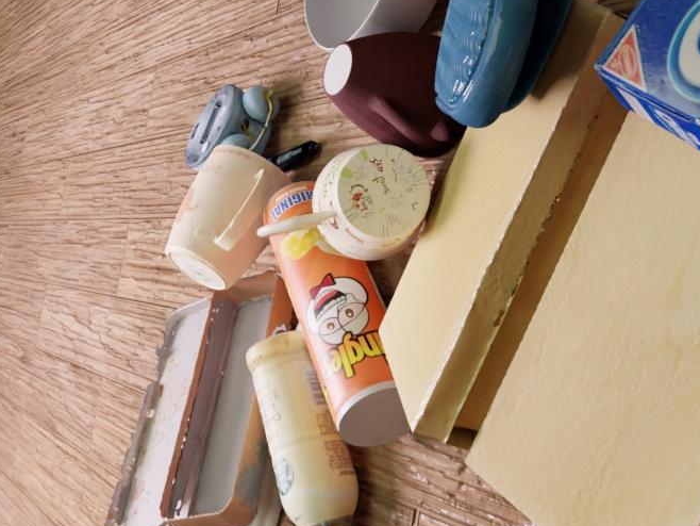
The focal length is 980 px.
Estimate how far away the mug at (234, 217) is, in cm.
82.1
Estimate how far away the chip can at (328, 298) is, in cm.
71.3
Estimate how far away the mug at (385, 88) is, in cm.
67.2
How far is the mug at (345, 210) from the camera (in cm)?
64.4
